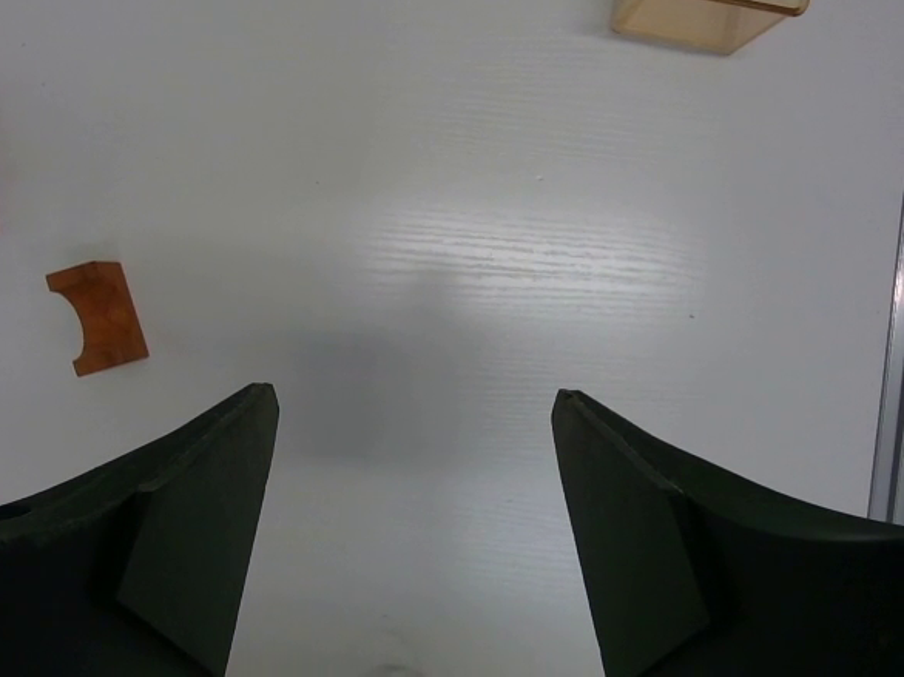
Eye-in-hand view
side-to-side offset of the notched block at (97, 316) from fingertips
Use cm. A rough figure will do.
left 18
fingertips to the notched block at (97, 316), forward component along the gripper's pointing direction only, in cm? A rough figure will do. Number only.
15
